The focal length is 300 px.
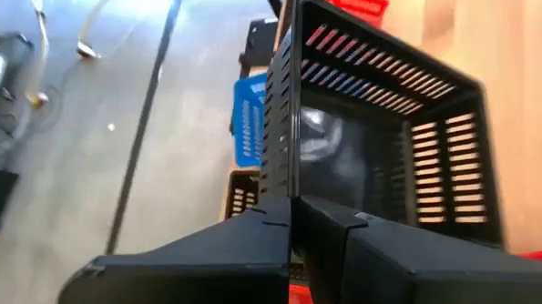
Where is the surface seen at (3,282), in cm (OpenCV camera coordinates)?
(-160.2, 78.2, 171.9)

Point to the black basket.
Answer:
(289, 178)

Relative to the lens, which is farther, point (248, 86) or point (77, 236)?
point (77, 236)

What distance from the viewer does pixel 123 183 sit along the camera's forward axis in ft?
5.336

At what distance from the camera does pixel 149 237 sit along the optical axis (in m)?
1.460

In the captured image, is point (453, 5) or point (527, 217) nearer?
point (527, 217)

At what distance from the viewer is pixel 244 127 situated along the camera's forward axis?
368 millimetres

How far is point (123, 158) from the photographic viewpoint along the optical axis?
1681 millimetres

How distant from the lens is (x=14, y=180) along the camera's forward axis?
1.907 meters

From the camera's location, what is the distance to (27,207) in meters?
1.843

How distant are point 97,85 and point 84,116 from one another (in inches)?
9.10

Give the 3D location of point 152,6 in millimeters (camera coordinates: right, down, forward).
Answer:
(-798, -978, 1991)

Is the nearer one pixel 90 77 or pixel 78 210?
pixel 78 210

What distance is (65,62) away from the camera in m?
2.174

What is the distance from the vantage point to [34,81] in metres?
2.246

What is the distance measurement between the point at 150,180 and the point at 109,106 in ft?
2.110

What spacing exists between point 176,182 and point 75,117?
1.005 meters

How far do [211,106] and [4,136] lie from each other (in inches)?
65.82
